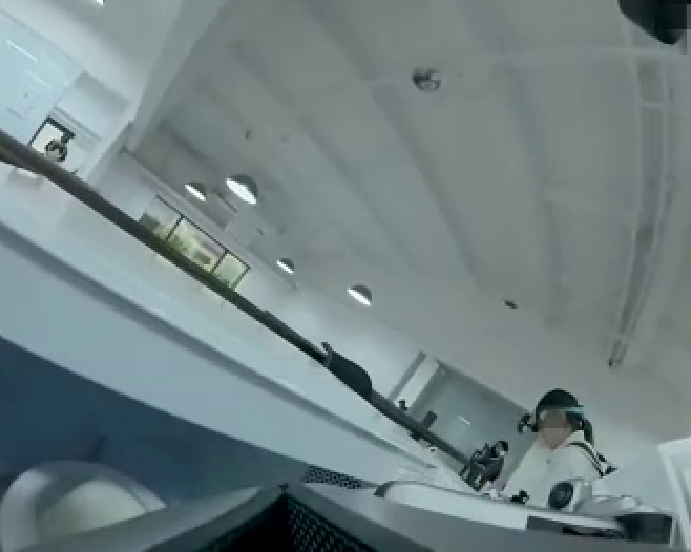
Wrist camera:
<question>Is pixel <435, 189> located more distant from the camera compared to pixel <419, 114>?</question>
<answer>Yes.</answer>
<question>How much distance separates the camera from pixel <17, 124>?</question>
<answer>It's 240cm away.</answer>
<question>Tell me the distance between pixel <419, 114> and pixel <82, 332>.</question>
<answer>approx 334cm</answer>
<question>Which of pixel <34, 410> and pixel <82, 332> is at the front, depth-wise?</question>
<answer>Pixel <82, 332> is nearer the lens.</answer>
<question>Is it the case that pixel <477, 206> lies farther from the camera than pixel <131, 364>?</question>
<answer>Yes.</answer>
<question>So how far is pixel <131, 364> from pixel <477, 206>?</question>
<answer>The distance is about 389cm.</answer>
<question>Estimate the real-world distance between pixel <435, 189> and pixel <17, 124>.</question>
<answer>Close to 490cm.</answer>
